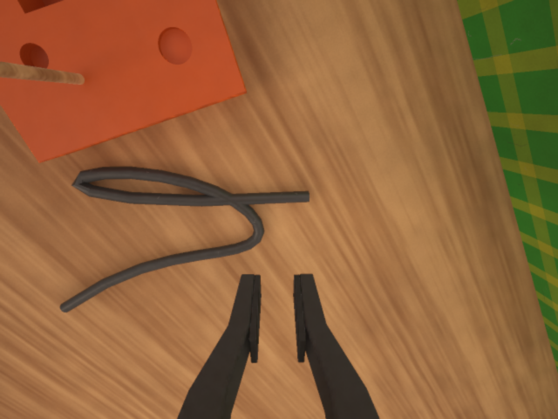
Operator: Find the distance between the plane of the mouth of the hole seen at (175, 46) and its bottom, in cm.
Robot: 0.3
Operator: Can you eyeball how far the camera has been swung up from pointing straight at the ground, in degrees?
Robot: 22
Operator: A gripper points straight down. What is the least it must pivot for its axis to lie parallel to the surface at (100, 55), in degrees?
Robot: 90
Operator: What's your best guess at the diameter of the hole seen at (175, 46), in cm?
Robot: 1.3
